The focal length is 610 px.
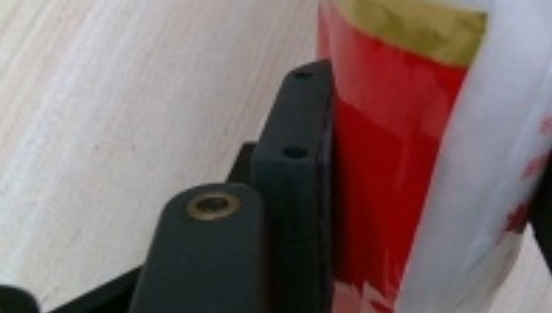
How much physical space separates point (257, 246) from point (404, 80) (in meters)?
0.027

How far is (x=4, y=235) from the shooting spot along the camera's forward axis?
0.182 meters

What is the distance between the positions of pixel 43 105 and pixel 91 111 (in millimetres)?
14

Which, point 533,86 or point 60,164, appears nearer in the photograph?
point 533,86

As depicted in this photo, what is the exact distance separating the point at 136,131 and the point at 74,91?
23mm

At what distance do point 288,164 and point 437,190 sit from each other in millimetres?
20

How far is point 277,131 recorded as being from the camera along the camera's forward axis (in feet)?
0.286

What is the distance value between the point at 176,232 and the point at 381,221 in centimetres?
2.8

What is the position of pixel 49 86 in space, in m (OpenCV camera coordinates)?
(-0.066, -0.022, 0.196)

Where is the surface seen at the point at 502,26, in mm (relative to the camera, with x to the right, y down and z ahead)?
(26, -15, 65)

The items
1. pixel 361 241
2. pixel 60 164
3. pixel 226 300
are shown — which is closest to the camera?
pixel 226 300

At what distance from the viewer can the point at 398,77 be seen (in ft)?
0.248

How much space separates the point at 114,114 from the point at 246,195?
12.4 cm

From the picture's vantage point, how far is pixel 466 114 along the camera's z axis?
72 millimetres

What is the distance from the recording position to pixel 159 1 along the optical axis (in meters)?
0.206

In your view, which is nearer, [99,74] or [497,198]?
[497,198]

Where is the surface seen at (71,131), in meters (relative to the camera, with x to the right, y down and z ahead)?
(-0.058, -0.008, 0.192)

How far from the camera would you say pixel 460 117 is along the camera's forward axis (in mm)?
72

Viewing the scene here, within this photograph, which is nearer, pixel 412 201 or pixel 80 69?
pixel 412 201

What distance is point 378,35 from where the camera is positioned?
0.076m

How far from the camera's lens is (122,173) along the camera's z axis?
18.8cm

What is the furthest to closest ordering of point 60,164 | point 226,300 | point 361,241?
1. point 60,164
2. point 361,241
3. point 226,300

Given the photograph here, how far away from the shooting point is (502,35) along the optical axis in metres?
0.066
